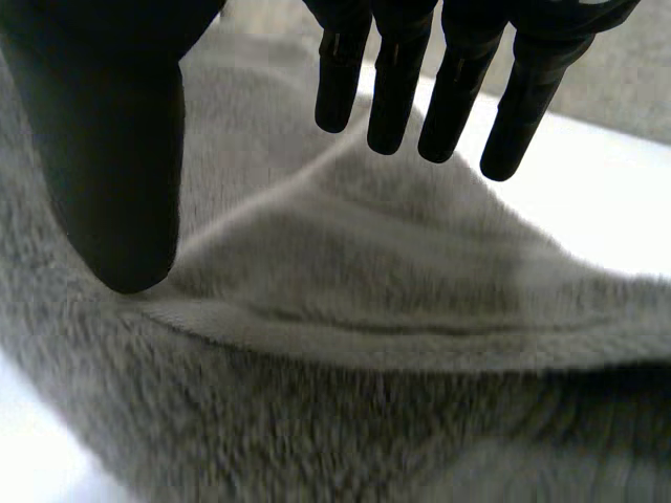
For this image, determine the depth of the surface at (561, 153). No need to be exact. 41 cm
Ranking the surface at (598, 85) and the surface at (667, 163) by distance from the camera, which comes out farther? The surface at (598, 85)
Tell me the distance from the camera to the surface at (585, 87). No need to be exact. 51 cm
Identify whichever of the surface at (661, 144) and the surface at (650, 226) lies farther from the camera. The surface at (661, 144)
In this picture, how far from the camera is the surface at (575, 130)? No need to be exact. 48 cm
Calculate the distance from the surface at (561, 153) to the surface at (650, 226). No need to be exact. 13 cm
